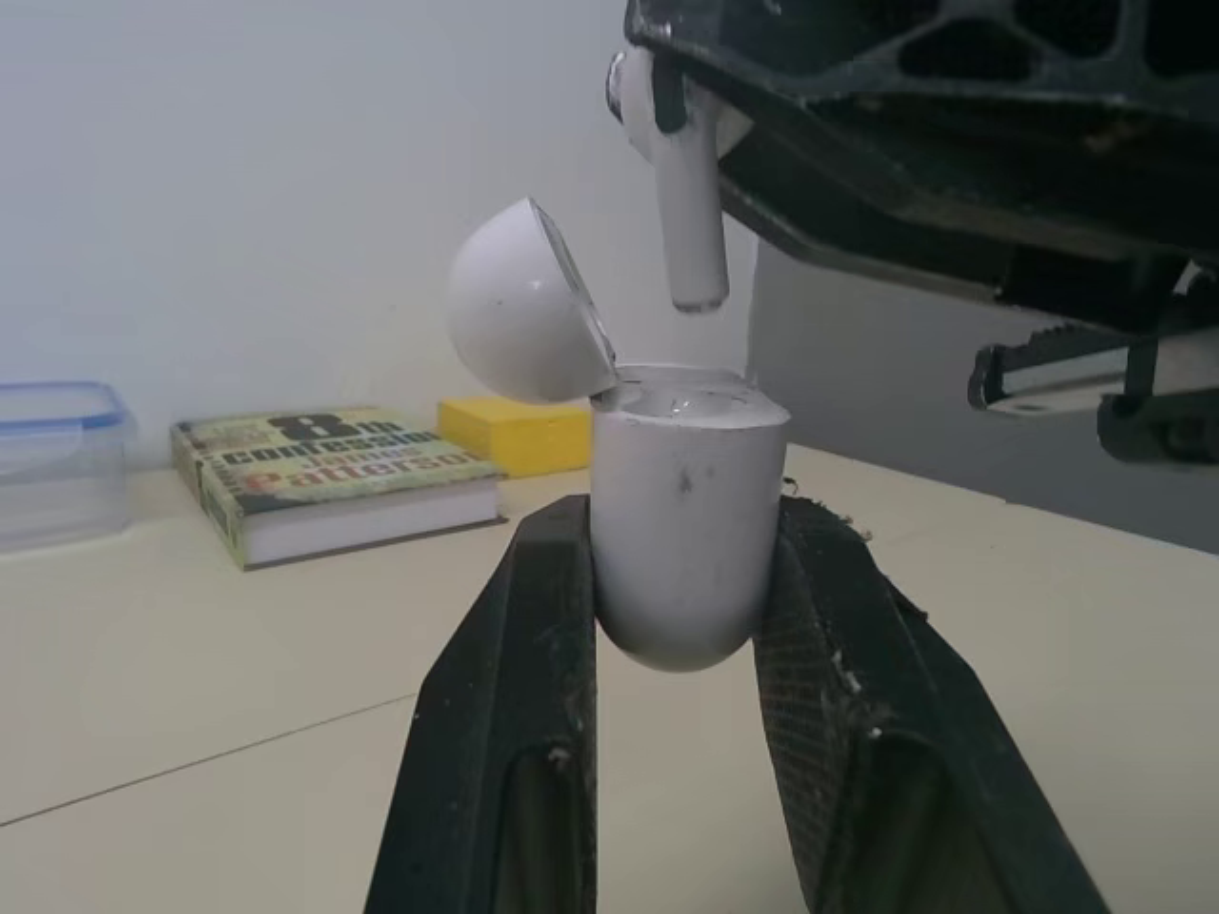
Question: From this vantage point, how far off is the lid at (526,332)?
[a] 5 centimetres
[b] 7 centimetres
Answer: b

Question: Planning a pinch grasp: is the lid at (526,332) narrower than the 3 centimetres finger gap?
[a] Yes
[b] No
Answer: a

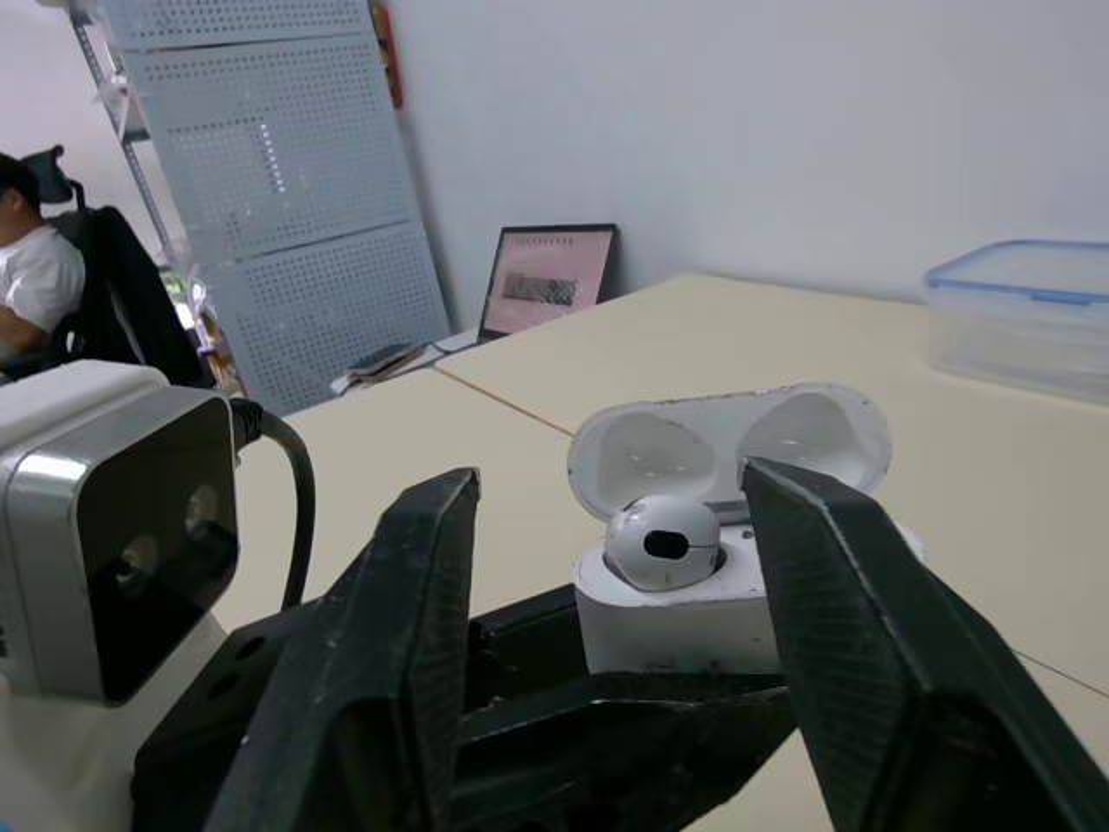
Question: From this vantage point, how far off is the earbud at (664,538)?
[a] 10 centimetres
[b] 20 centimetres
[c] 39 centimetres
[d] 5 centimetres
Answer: a

